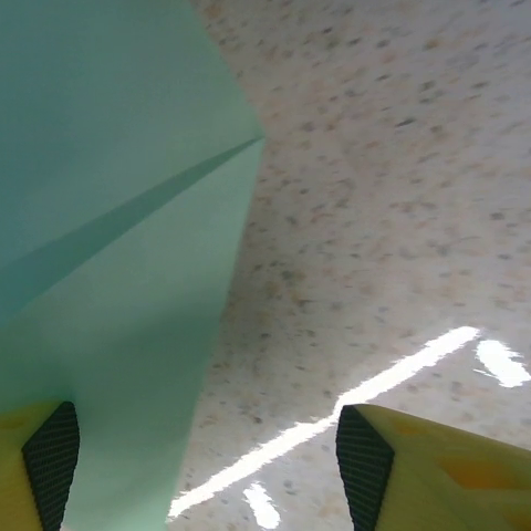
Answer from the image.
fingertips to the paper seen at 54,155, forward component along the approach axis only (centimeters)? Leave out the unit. 6
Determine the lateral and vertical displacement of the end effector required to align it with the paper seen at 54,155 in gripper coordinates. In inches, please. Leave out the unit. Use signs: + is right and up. (-2, 2)
